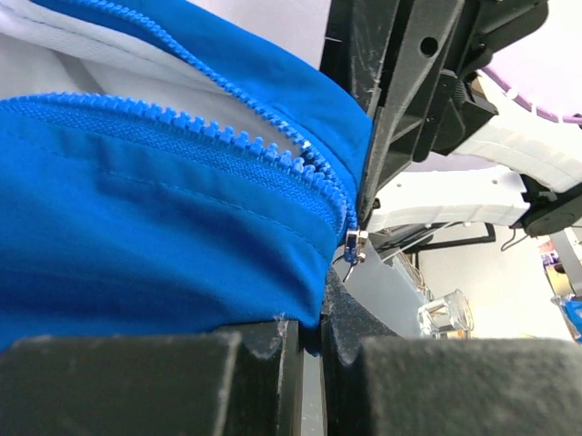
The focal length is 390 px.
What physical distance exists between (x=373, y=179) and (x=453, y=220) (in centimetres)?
35.3

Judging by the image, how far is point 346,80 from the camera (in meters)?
0.176

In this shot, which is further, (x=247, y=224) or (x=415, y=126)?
(x=415, y=126)

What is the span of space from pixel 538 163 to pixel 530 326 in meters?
2.491

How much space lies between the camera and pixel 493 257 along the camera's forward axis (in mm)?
2882

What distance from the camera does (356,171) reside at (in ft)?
0.492

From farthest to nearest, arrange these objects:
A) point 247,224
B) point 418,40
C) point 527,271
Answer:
point 527,271
point 418,40
point 247,224

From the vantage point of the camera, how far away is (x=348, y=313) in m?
0.093

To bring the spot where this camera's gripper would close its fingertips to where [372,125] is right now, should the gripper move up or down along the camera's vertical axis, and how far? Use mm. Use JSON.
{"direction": "up", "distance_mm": 58}

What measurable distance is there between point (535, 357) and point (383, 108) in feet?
0.479

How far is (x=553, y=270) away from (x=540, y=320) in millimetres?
456

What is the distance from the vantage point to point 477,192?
450 millimetres

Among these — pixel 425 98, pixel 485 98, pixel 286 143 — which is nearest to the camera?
pixel 286 143

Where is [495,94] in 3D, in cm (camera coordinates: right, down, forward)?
(17.9, -10.9, 33.3)

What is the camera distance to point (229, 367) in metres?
0.036

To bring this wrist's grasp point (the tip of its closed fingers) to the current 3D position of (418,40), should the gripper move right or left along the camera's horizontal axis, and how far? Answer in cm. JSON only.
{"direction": "right", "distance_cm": 4.9}

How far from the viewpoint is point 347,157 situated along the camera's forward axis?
143mm

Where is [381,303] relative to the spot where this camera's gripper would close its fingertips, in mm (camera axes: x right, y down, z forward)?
(160, 139, 566)

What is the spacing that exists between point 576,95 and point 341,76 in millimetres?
610

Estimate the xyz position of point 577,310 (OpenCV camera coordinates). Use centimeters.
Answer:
(188.0, 60.5, 242.5)

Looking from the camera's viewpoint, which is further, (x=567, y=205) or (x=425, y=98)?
(x=567, y=205)

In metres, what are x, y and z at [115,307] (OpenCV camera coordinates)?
(-0.038, 0.019, 0.087)

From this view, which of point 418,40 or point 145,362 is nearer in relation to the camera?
point 145,362

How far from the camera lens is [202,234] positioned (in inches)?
3.46

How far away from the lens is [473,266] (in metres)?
2.906

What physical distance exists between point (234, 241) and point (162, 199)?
18mm

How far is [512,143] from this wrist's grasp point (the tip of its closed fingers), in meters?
0.306
